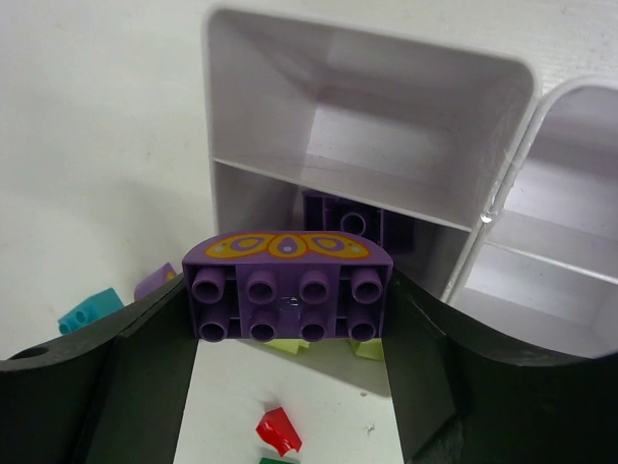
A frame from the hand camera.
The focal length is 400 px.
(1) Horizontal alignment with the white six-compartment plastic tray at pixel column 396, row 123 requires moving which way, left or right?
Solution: Confirmed: right.
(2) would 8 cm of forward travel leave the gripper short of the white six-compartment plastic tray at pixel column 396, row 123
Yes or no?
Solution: Yes.
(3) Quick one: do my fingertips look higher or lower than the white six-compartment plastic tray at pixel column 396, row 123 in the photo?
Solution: The fingertips are lower in the photo.
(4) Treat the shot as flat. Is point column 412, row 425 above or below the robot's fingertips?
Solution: In the shot, point column 412, row 425 is below the robot's fingertips.
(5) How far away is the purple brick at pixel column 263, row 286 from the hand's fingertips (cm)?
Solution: Roughly 2.7 cm.
